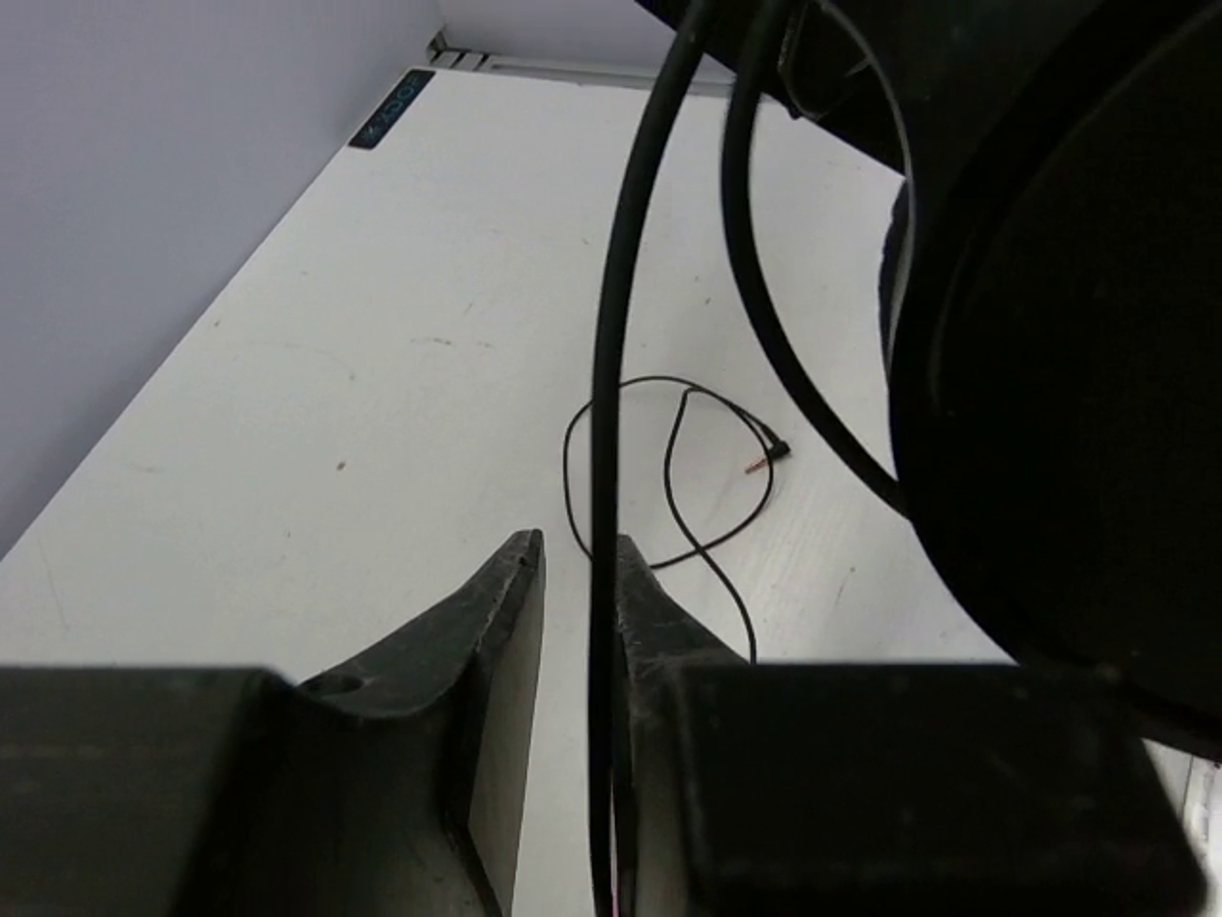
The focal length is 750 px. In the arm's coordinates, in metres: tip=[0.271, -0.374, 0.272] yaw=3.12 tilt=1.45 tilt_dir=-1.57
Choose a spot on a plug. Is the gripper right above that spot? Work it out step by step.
Plug: pixel (770, 455)
Spot straight below the gripper: (710, 775)
Gap right in the image ≈ 0.048 m
Gap up in the image ≈ 0.167 m
Image right, in the arm's axes = (cos(yaw), sin(yaw)) = (cos(3.12), sin(3.12)) = (-1.000, 0.022)
Image up, in the arm's axes = (-sin(yaw), cos(yaw)) = (-0.022, -1.000)
Move = gap right × image right + gap up × image up = 0.048 × (-1.000, 0.022) + 0.167 × (-0.022, -1.000) = (-0.052, -0.166) m
New position = tip + move = (0.271, -0.374) + (-0.052, -0.166) = (0.219, -0.540) m
Length of the move = √((-0.052)² + (-0.166)²) = 0.174 m
Lined up (within 0.02 m)? 0.174 ≥ 0.02, so no
